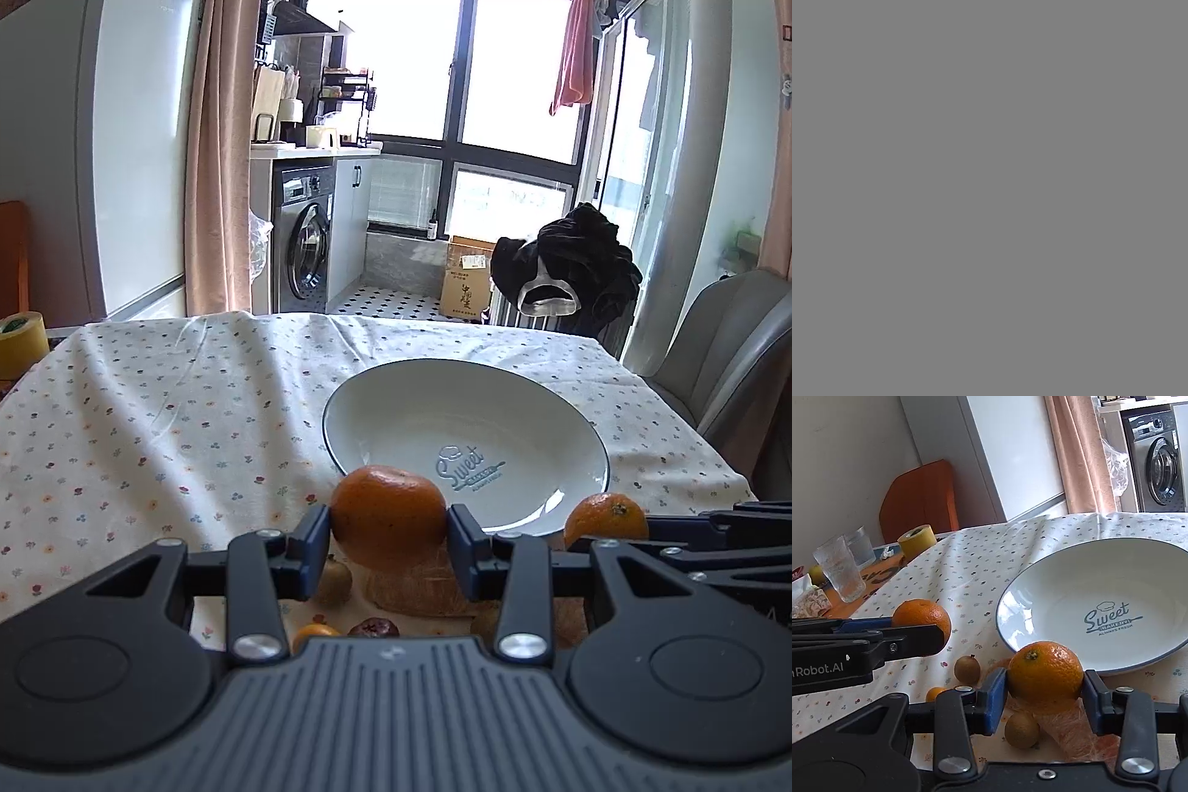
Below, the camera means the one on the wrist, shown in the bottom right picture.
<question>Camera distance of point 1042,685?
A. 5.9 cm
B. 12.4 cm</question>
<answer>B. 12.4 cm</answer>
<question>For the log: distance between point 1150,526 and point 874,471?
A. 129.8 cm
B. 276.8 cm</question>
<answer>A. 129.8 cm</answer>
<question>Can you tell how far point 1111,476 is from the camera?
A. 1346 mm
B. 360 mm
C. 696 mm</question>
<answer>A. 1346 mm</answer>
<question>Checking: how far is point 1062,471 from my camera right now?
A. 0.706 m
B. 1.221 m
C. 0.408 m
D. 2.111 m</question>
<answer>B. 1.221 m</answer>
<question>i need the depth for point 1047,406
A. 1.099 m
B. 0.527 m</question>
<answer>A. 1.099 m</answer>
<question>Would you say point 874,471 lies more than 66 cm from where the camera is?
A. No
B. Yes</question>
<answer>B. Yes</answer>
